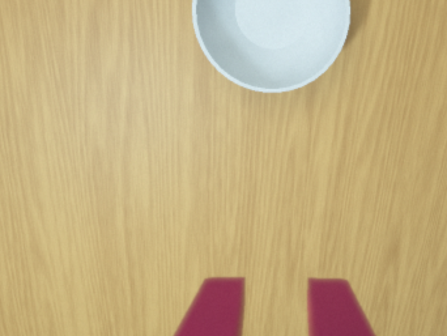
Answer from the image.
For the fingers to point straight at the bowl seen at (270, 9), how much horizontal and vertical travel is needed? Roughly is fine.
8 mm to the left, then 10 mm up

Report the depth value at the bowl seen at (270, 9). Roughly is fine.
about 365 mm

